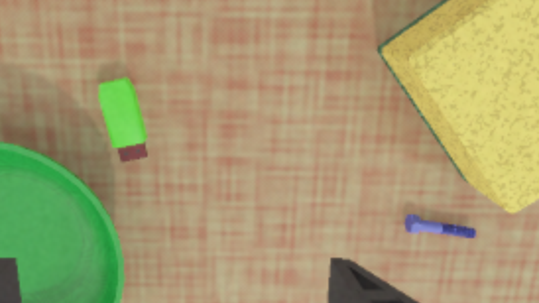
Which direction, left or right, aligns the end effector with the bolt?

right

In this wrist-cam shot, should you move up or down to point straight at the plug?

up

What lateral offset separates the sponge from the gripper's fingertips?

right: 0.132m

